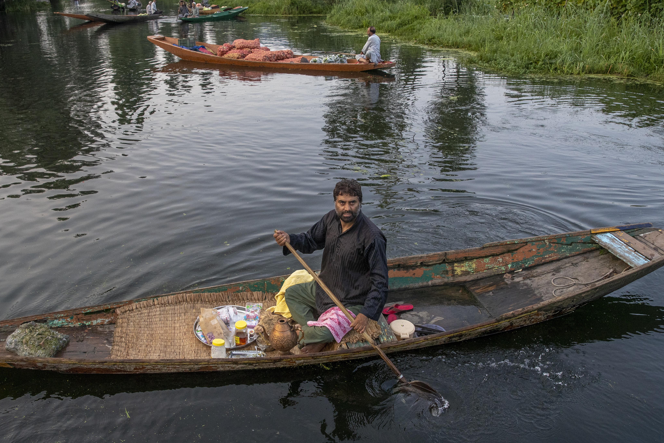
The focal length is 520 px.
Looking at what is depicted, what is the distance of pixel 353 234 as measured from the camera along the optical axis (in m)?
4.46

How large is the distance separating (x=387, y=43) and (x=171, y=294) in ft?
62.4

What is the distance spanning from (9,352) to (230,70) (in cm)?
1442

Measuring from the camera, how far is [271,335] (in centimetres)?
449

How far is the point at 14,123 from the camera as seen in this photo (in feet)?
35.5

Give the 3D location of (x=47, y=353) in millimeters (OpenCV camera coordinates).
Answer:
(-2359, 1097, 4194)

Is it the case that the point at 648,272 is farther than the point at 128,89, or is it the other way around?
the point at 128,89

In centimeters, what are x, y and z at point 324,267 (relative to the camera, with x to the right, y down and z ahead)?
(-8, 42, 479)

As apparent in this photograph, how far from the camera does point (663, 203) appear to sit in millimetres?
7634

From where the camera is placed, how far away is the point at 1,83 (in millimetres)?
14195

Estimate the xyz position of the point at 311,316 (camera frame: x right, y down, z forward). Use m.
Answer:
(-0.19, 0.87, 4.77)

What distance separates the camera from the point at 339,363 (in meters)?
4.65

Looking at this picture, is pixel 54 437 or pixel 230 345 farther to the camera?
pixel 230 345

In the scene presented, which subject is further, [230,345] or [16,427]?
[230,345]

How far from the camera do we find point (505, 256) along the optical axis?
5.84 m

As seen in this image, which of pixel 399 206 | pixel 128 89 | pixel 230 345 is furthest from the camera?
pixel 128 89

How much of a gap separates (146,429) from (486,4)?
22578mm

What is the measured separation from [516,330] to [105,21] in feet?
101

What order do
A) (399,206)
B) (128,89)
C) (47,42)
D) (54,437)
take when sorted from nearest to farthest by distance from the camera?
(54,437) < (399,206) < (128,89) < (47,42)

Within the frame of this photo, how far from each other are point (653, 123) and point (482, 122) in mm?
3342

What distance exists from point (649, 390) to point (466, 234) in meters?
2.76

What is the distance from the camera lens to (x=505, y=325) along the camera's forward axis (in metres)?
4.87

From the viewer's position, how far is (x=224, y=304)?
201 inches
